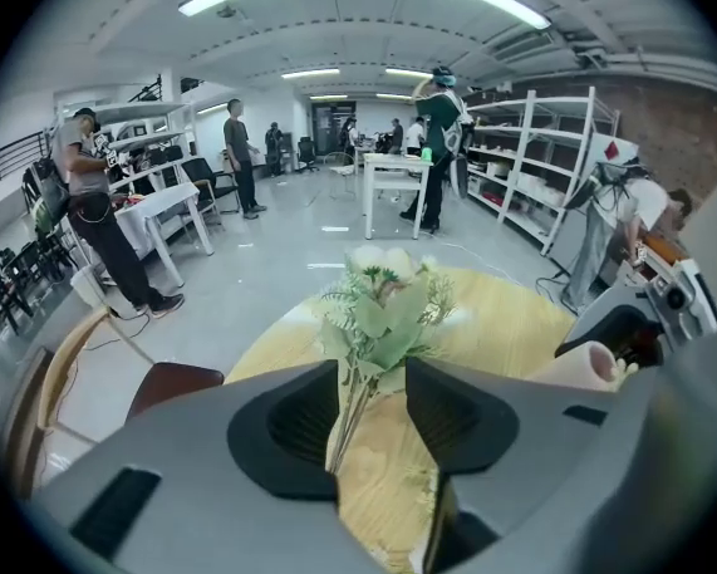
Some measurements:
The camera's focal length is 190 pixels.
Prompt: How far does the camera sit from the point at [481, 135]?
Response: 2.84 m

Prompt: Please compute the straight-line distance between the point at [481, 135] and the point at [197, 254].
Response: 5.40 m

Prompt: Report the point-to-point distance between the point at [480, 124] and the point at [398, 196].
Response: 2.56 m

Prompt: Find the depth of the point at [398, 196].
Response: 2.84 m

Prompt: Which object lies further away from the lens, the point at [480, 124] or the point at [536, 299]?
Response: The point at [480, 124]

